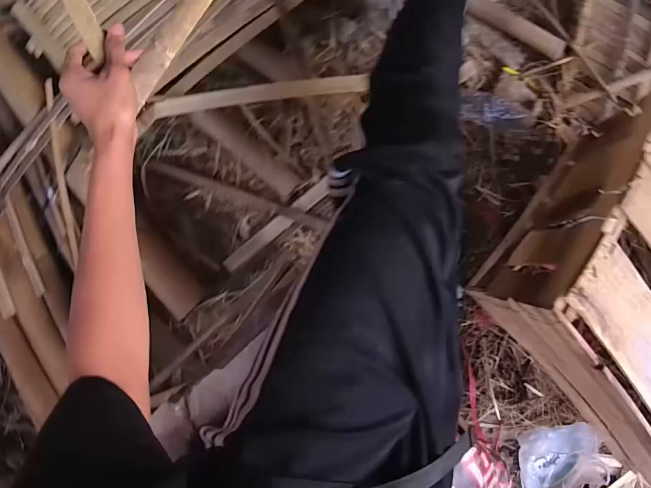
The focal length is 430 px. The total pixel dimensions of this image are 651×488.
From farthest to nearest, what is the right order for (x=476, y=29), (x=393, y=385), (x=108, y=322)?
(x=476, y=29), (x=393, y=385), (x=108, y=322)

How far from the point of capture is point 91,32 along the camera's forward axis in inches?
14.45

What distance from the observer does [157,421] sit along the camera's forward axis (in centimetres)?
46.6

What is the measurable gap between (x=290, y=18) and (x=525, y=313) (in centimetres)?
62.1

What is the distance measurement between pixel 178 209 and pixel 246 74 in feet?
0.942

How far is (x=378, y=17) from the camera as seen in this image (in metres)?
0.705

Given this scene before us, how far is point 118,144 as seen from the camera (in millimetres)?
365

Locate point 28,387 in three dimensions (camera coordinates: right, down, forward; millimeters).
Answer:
(-549, 271, 628)

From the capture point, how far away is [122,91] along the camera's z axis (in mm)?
363

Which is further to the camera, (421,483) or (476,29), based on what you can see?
(476,29)

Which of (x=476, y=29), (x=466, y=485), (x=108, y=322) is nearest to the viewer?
(x=108, y=322)

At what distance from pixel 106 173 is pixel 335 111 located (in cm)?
46.3

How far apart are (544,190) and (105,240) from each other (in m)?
0.698

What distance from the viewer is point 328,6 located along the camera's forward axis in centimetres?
73.3

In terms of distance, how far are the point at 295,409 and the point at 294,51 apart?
62.0 centimetres

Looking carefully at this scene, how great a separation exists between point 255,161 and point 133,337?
44.6cm

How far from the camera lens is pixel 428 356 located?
15.71 inches

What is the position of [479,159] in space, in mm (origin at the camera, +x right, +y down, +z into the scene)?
(289, -156, 751)

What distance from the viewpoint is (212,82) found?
0.743m

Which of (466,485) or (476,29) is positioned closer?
(466,485)

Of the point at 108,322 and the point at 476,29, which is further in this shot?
the point at 476,29

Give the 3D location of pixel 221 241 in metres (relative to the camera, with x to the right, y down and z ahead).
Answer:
(-0.185, -0.005, 0.747)

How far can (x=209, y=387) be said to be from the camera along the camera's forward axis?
0.478m
